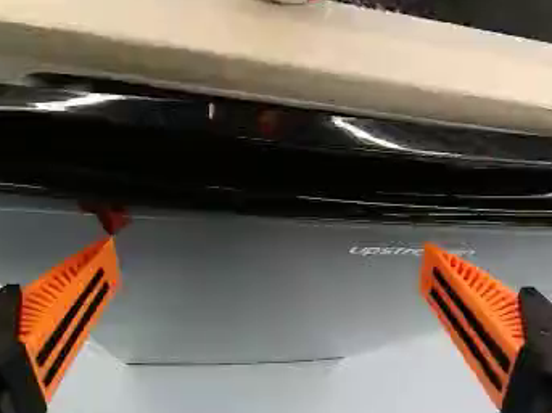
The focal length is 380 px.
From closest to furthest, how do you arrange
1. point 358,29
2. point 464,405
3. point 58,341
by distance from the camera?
1. point 58,341
2. point 358,29
3. point 464,405

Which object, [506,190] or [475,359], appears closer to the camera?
[475,359]

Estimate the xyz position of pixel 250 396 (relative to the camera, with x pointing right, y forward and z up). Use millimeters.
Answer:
(-54, 842, -390)

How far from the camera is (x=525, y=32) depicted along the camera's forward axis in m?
0.214

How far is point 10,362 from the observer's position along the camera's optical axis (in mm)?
114

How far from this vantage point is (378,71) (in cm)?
17.6

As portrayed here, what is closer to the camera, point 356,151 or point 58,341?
point 58,341

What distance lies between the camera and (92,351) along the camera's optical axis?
32.07 inches

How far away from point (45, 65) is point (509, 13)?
0.255m

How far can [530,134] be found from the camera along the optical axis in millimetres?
197

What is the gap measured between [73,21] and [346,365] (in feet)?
2.976

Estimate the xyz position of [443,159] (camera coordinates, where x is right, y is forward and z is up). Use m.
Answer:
(0.073, 0.166, 0.021)

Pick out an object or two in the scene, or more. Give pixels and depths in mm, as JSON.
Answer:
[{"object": "pale wooden strip", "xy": [227, 44], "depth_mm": 165}]

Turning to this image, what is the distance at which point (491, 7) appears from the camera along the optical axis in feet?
0.718

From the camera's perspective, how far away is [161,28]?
163mm

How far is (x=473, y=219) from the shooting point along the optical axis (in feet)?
0.589

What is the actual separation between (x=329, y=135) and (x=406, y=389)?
918 millimetres

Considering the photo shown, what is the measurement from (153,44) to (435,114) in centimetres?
13.8
